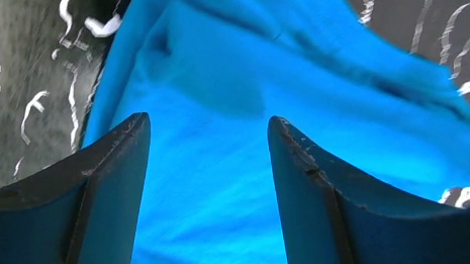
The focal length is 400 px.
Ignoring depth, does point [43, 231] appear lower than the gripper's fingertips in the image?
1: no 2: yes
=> 2
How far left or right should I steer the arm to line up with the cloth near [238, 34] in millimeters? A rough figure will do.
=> right: 13mm
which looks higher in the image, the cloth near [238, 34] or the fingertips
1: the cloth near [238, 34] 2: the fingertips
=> 1
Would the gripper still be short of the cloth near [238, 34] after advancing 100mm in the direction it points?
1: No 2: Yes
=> 1
